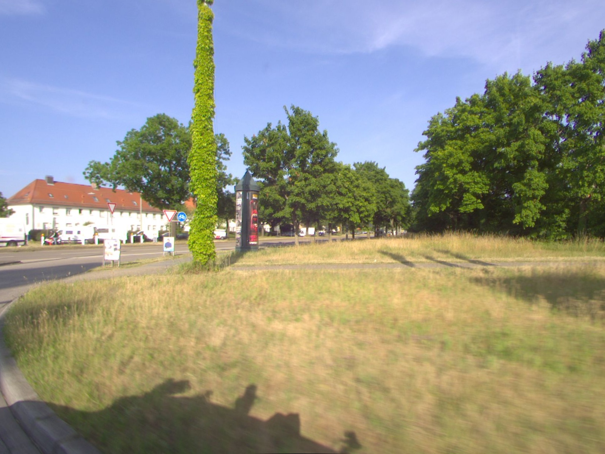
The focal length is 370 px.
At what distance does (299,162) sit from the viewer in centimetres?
2993

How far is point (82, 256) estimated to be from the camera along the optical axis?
23.4 meters

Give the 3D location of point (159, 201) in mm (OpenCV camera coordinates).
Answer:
(-16235, -2834, 42025)

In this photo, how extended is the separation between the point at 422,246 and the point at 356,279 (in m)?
15.1

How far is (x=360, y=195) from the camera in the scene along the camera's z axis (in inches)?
1613

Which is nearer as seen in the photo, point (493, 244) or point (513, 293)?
point (513, 293)

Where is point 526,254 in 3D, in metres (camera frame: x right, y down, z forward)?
(11.62, 1.38, 19.34)

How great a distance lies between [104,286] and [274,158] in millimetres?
22977

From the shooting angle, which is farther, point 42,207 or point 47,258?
point 42,207

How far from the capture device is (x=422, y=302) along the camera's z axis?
23.0 feet

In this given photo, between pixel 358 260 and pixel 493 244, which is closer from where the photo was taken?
pixel 358 260

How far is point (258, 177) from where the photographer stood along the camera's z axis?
3407 centimetres

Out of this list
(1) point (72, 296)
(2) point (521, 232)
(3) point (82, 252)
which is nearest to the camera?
(1) point (72, 296)

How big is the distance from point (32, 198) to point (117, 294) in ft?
242

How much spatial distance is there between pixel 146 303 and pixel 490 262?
51.2ft

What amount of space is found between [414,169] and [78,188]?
68.7m

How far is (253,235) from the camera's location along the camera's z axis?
2404 cm

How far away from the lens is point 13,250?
26480 millimetres

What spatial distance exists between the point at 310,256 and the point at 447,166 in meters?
17.3

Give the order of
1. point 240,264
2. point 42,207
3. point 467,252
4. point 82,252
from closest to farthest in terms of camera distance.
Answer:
1. point 240,264
2. point 467,252
3. point 82,252
4. point 42,207

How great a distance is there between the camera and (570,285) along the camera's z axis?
8.93 metres

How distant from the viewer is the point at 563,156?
23.8 meters

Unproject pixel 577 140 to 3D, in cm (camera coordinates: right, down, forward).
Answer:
(1955, -590, 2667)
